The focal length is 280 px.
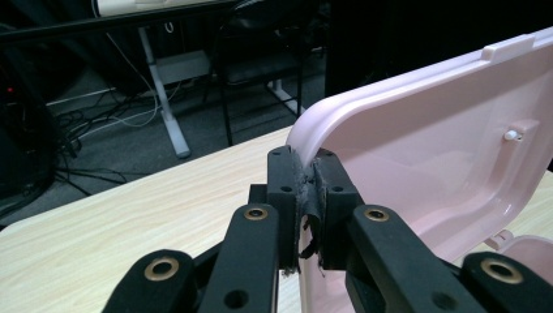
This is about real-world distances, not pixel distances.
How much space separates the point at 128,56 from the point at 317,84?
1252 millimetres

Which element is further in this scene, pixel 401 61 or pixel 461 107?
pixel 401 61

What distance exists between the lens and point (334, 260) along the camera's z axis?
80 millimetres

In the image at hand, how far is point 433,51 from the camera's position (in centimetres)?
116.0

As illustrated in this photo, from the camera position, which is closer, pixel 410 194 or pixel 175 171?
pixel 410 194

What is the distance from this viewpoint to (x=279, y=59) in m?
1.388

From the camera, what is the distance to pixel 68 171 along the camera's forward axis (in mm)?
1421

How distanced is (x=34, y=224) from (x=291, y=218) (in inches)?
19.69

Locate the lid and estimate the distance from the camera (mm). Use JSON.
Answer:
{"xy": [442, 142], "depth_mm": 191}

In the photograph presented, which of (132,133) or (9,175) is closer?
(9,175)

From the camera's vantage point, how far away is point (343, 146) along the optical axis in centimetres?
14.2

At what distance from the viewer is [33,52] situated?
1565 mm

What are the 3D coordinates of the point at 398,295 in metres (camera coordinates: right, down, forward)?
(0.021, 0.024, 0.049)

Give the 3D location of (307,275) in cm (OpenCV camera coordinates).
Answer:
(1.4, 5.5, 13.1)

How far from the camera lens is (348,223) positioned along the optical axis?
76 mm

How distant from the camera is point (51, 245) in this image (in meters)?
0.386

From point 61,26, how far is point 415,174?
40.91 inches

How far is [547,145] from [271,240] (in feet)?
0.864
